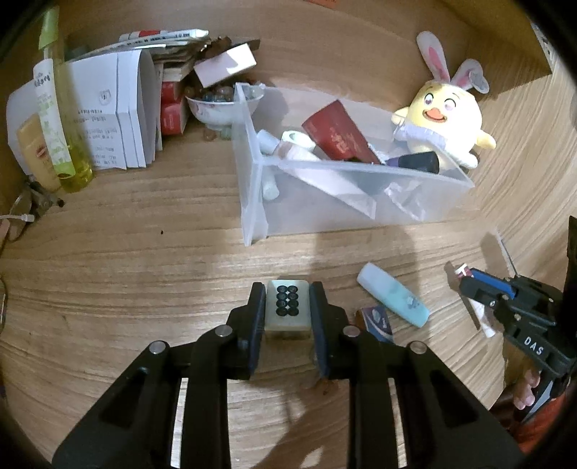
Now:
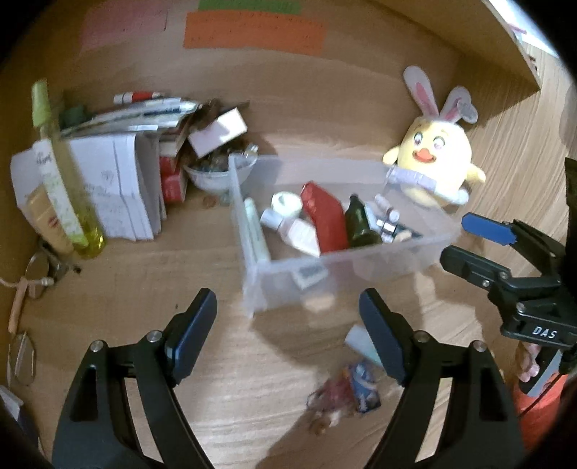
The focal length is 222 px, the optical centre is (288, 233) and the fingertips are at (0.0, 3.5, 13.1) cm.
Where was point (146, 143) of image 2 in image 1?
[151, 64]
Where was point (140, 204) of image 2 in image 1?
[135, 123]
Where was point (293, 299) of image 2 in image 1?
[297, 227]
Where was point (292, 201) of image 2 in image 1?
[304, 139]
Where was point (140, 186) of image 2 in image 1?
[138, 103]
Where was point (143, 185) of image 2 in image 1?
[142, 104]
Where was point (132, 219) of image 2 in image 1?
[125, 144]
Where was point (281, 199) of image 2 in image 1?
[292, 136]
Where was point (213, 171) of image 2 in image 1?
[217, 101]
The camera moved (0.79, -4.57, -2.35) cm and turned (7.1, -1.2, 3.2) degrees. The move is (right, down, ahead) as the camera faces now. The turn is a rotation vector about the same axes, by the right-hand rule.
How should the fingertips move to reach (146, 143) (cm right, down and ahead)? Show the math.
In image 1: (151, 64)
Lens distortion: too large to triangulate
Estimated depth ≈ 17.9 cm
Right of the camera ≈ -14.3 cm
Down from the camera ≈ -9.1 cm
From the fingertips = (right, down, depth) - fingertips = (-14.3, -9.1, 17.9) - (0.0, 3.5, 13.1) = (-14.3, -12.6, 4.8) cm
Would closing now pinch that exact spot? no
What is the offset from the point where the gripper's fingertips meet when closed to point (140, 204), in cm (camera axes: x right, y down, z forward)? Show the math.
In image 1: (135, 123)
Lens distortion: too large to triangulate
Estimated depth ≈ 19.4 cm
Right of the camera ≈ -15.4 cm
Down from the camera ≈ -3.0 cm
From the fingertips = (right, down, depth) - fingertips = (-15.4, -3.0, 19.4) - (0.0, 3.5, 13.1) = (-15.4, -6.5, 6.3) cm
Would closing now pinch that exact spot? no
